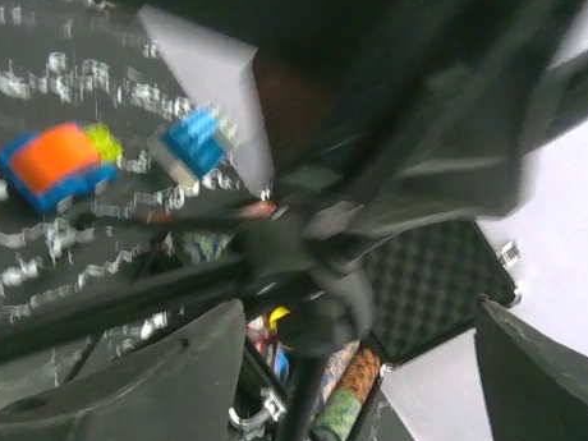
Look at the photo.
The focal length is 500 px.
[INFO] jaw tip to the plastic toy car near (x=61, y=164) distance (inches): 13.6
